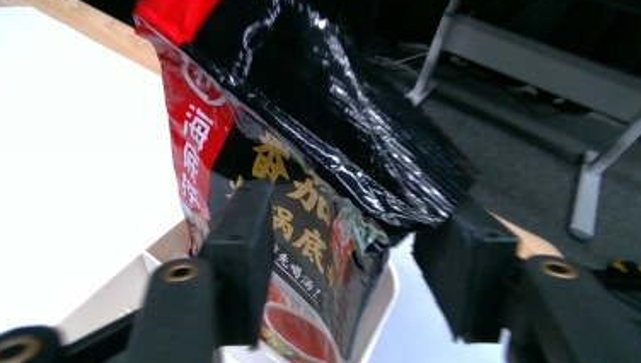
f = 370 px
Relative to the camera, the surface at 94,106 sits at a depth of 37.8cm.
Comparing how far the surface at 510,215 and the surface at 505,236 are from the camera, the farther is the surface at 510,215.
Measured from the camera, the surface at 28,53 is 42.0cm away.
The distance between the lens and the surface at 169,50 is 12.9cm.
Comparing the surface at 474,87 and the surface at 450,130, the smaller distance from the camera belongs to the surface at 450,130.
